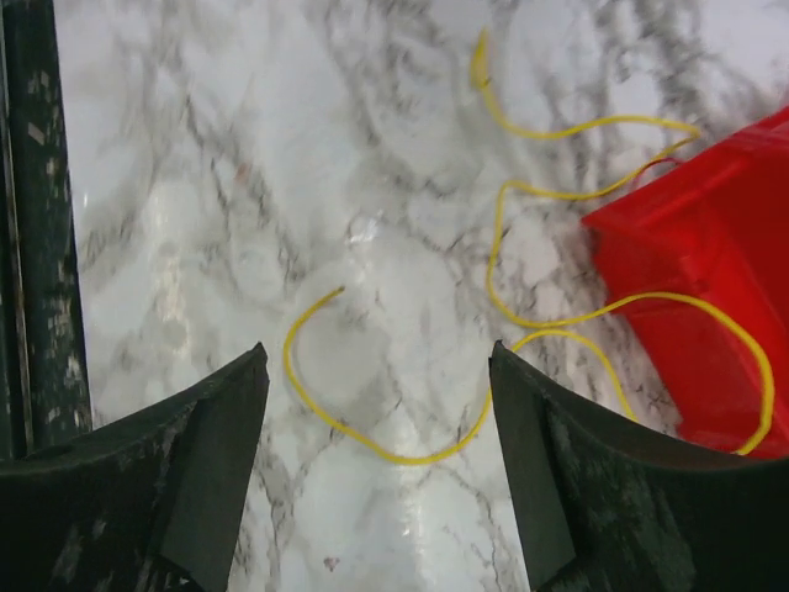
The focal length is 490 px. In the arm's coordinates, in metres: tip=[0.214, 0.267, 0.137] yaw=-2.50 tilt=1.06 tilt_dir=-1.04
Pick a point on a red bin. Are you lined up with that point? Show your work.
Red bin: pixel (703, 233)
Where the gripper would land if it went straight down: (344, 373)
Gap right in the image ≈ 0.235 m
Gap up in the image ≈ 0.089 m
Image right, in the arm's axes = (cos(yaw), sin(yaw)) = (cos(-2.50), sin(-2.50)) = (-0.801, -0.598)
Image up, in the arm's axes = (-sin(yaw), cos(yaw)) = (0.598, -0.801)
Move = gap right × image right + gap up × image up = 0.235 × (-0.801, -0.598) + 0.089 × (0.598, -0.801) = (-0.135, -0.212) m
New position = tip + move = (0.214, 0.267) + (-0.135, -0.212) = (0.079, 0.055) m
Distance to move = √((-0.135)² + (-0.212)²) = 0.251 m
Lined up (within 0.02 m)? 0.251 ≥ 0.02, so no
